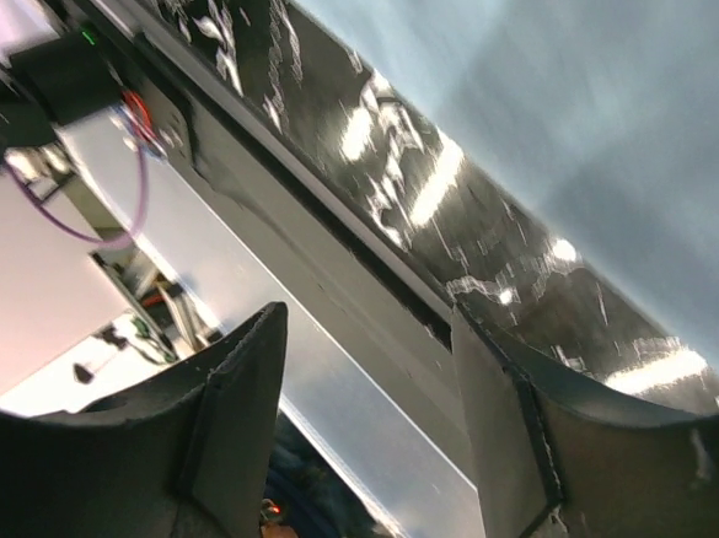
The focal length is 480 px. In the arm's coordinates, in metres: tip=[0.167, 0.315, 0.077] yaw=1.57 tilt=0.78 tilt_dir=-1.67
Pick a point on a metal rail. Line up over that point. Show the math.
Metal rail: at (344, 354)
Going straight down, the gripper lands at: (494, 205)
Offset right in the image ≈ -0.104 m
Offset up in the image ≈ -0.224 m
Image right, in the arm's axes = (cos(yaw), sin(yaw)) = (cos(1.57), sin(1.57)) = (0.001, 1.000)
Image up, in the arm's axes = (-sin(yaw), cos(yaw)) = (-1.000, 0.001)
Move = offset right × image right + offset up × image up = -0.104 × (0.001, 1.000) + (-0.224) × (-1.000, 0.001) = (0.224, -0.104) m
New position = tip + move = (0.167, 0.315) + (0.224, -0.104) = (0.391, 0.211) m
Length of the move = √(0.224² + (-0.104)²) = 0.247 m
Already lined up (within 0.02 m)? 0.247 ≥ 0.02, so no
